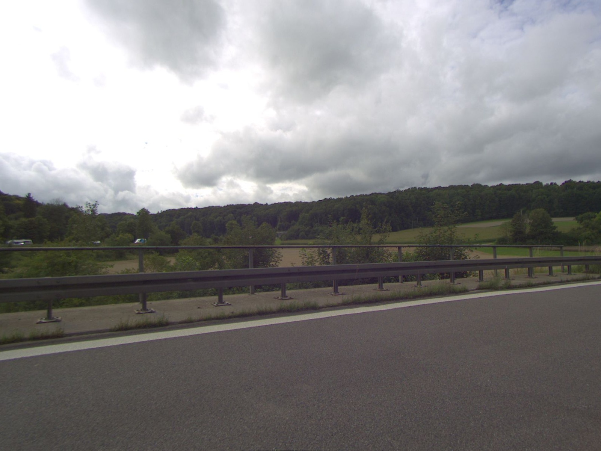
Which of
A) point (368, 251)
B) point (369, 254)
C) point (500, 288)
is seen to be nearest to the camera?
point (500, 288)

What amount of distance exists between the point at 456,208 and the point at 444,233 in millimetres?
1122

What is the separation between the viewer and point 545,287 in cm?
980

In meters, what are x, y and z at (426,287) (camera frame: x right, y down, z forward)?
(2.84, 1.34, 8.39)

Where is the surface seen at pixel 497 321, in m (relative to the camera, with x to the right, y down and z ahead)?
(3.17, 1.49, 6.04)

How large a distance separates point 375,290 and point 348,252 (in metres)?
6.82

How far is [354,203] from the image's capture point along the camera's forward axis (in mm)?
16890

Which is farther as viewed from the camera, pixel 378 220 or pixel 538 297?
pixel 378 220

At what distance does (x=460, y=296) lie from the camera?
8118 mm

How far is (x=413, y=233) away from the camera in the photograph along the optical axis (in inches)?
626

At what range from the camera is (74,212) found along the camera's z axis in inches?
1198

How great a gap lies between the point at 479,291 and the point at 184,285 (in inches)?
264

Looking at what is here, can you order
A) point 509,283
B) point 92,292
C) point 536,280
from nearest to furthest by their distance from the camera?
point 92,292 < point 509,283 < point 536,280

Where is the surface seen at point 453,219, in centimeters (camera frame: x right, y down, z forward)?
(619, -24, 1515)

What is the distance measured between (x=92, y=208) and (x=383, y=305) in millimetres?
30488

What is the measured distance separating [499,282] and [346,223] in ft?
25.9

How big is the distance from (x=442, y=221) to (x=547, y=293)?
277 inches

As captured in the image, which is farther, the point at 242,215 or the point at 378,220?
the point at 242,215

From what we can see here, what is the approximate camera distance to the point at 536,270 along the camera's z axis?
14.0 m

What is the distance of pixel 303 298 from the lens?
7249mm

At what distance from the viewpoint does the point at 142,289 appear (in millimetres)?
5722

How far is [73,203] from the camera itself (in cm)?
3063

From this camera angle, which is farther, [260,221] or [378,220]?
[260,221]
